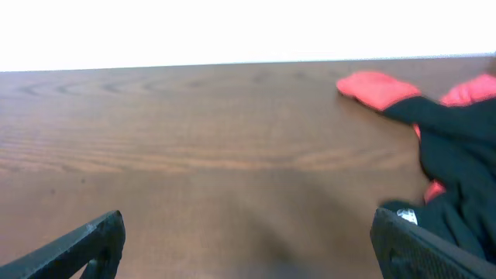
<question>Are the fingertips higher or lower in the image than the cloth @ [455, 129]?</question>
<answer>lower</answer>
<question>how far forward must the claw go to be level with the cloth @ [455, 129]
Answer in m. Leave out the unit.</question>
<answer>0.259</answer>
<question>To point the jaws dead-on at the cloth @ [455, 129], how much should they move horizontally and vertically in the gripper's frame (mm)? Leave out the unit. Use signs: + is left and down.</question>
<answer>-297, 64</answer>
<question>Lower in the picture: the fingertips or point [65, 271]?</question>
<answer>point [65, 271]</answer>
